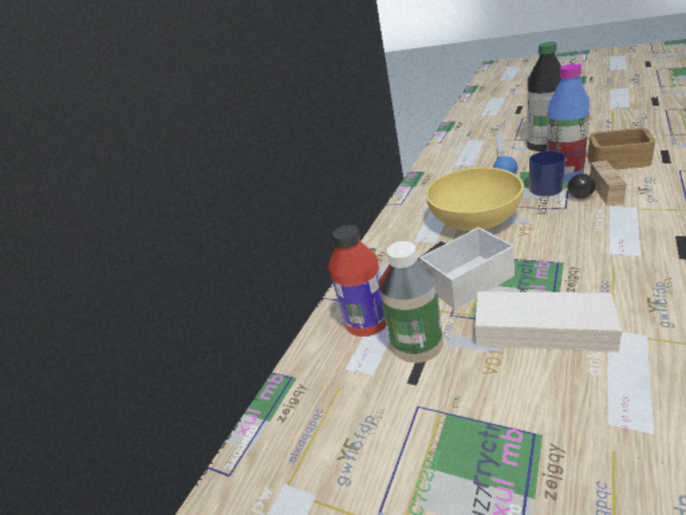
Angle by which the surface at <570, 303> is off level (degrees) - 0°
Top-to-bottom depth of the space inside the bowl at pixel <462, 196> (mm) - 55 millimeters
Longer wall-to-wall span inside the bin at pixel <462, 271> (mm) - 97 millimeters
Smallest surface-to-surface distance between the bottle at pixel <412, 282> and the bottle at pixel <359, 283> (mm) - 19 millimeters
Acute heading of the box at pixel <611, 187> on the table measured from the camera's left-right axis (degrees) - 83°
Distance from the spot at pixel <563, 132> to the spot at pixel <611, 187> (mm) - 121 millimeters
